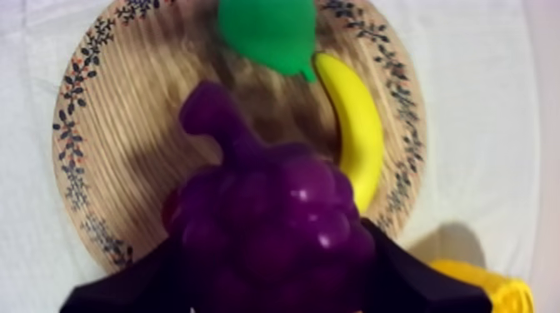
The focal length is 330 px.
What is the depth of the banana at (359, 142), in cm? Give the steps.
Real size ≈ 10.6 cm
Opposite edges: (339, 60), (373, 197)
Apparent size = √((373 - 339)² + (197 - 60)²) = 141 px
Depth = focal length × real size / apparent size = 330 × 10.6 / 141 = 24.8 cm
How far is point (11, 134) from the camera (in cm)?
19.0
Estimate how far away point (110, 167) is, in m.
0.213
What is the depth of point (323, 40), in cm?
23.8
